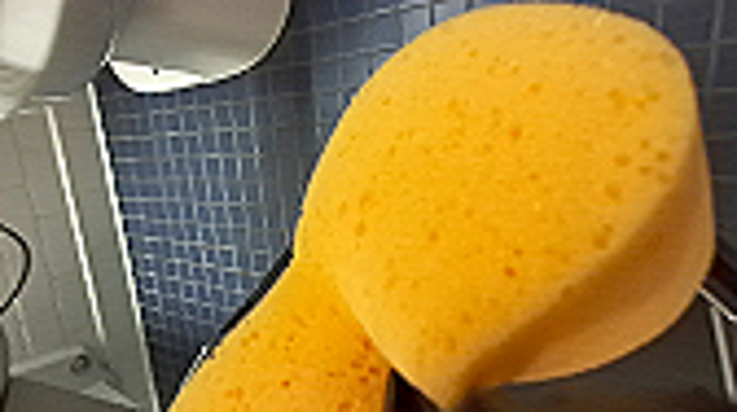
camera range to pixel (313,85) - 667 millimetres
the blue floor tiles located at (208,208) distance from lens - 876 millimetres
